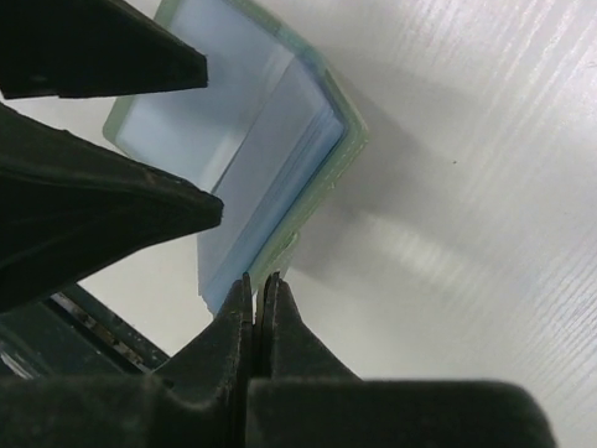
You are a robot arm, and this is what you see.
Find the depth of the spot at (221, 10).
Along the camera's viewing axis, the spot at (221, 10) is 0.222 m out.
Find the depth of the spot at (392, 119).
Along the camera's viewing axis, the spot at (392, 119) is 0.205 m out.
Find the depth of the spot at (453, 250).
Along the camera's viewing axis, the spot at (453, 250) is 0.208 m out.
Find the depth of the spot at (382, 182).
Along the camera's viewing axis, the spot at (382, 182) is 0.213 m out.
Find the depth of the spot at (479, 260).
Along the camera's viewing axis, the spot at (479, 260) is 0.205 m out.
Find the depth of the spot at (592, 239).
Along the camera's viewing axis, the spot at (592, 239) is 0.187 m out.
